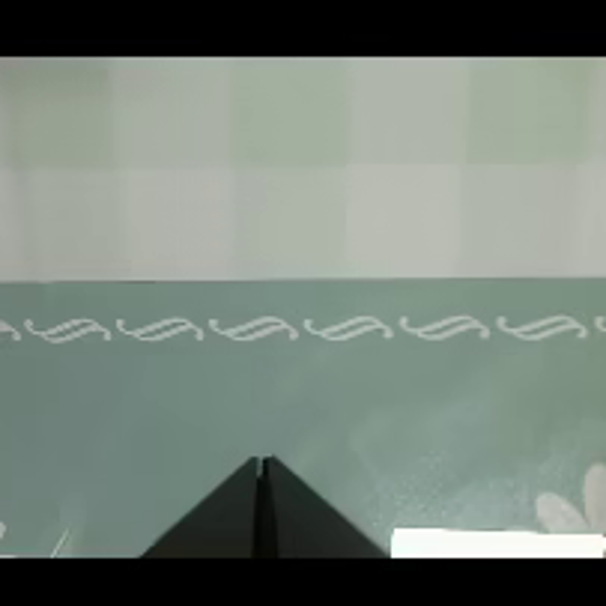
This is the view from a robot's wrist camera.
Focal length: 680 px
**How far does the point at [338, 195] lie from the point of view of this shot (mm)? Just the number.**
254

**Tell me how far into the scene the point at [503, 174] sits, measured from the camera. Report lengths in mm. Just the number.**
256

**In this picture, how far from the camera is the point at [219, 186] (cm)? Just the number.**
25.2

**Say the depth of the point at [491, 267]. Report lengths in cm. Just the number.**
26.5

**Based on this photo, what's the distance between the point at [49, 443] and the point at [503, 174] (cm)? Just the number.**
20.8

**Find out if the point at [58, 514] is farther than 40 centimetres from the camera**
no

